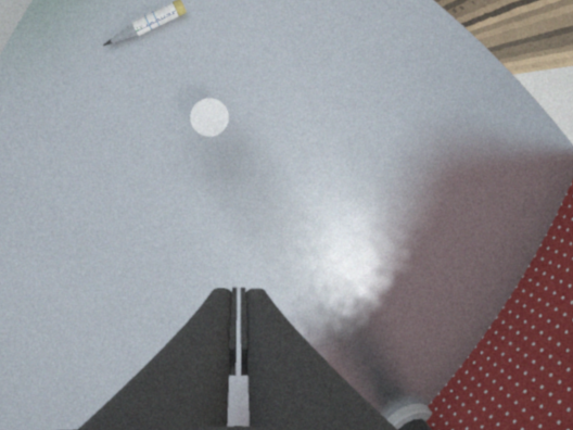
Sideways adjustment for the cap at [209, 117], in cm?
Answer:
Something like 3.0 centimeters to the left.
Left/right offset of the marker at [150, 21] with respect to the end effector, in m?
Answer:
Just about 0.097 meters to the left.
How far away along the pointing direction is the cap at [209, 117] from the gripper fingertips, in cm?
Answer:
29.5 centimeters in the pointing direction.
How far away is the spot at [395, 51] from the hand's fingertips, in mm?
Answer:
412 millimeters in a straight line.
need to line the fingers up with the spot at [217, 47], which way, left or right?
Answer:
Left, no doubt.
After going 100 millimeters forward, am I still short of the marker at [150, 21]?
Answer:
Yes.
